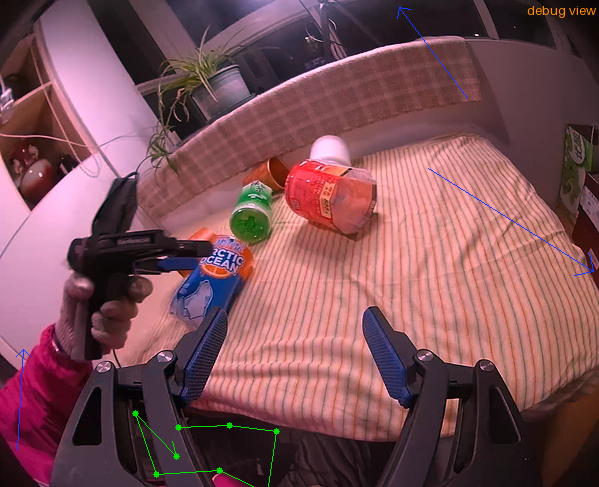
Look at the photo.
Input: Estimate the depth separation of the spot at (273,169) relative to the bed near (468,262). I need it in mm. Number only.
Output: 278
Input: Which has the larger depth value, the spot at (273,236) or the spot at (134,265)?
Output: spot at (273,236)
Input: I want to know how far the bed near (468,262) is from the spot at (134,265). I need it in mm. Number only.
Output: 334
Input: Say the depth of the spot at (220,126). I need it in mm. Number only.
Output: 415
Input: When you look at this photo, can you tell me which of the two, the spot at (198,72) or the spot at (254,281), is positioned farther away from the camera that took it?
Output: spot at (198,72)
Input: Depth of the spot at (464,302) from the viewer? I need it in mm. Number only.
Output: 146
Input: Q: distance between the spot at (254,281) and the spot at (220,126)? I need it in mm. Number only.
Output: 336
